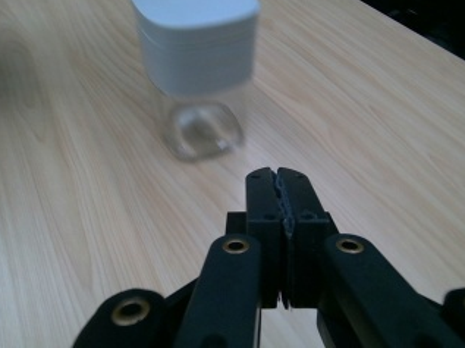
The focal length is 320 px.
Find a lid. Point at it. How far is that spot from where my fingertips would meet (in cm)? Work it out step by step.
Where the fingertips would meet: at (272, 190), depth: about 11.2 cm
Lid: at (182, 21), depth: about 17.9 cm
Ahead = object depth - fingertip depth = 17.9 - 11.2 = 6.7 cm
Right of the fingertips: about -4.5 cm
Down from the fingertips: about -9.1 cm
Straight-line distance = sqrt(ahead^2 + right^2 + down^2) = sqrt(6.7^2 + (-4.5)^2 + (-9.1)^2) = 12.2 cm
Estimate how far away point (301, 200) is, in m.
0.086
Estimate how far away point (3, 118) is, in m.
0.283
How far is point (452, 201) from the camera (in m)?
0.265
